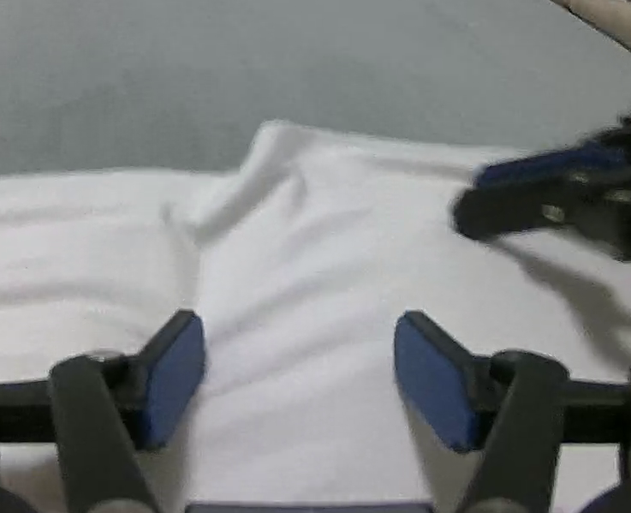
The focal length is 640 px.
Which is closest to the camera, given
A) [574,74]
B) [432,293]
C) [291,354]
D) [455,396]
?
[455,396]

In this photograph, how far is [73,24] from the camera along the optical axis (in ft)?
1.054

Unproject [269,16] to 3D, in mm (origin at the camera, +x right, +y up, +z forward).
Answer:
(-29, 149, 377)

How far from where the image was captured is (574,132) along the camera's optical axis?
1.075 ft

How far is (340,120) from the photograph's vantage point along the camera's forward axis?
288 millimetres

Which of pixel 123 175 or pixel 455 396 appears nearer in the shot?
pixel 455 396

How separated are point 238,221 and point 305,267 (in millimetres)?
28

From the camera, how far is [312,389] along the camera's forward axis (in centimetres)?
16.1

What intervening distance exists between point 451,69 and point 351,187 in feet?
0.556

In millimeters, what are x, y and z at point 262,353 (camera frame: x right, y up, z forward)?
(-14, -26, 167)

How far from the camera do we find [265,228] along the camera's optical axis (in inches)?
8.10

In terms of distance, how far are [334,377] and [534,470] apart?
0.097 metres

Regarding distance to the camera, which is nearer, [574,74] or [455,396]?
[455,396]

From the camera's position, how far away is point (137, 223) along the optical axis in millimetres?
192

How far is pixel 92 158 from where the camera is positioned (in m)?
0.229

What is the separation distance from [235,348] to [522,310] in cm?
9.5

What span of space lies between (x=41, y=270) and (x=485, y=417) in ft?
0.417

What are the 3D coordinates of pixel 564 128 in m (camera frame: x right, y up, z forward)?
(0.140, 0.069, 0.331)

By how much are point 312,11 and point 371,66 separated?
0.282 ft

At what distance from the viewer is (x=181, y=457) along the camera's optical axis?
138 millimetres

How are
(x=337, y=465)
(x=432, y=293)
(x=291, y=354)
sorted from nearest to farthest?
(x=337, y=465), (x=291, y=354), (x=432, y=293)

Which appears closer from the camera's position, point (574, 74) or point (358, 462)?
point (358, 462)

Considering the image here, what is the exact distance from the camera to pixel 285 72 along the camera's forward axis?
31.8 centimetres
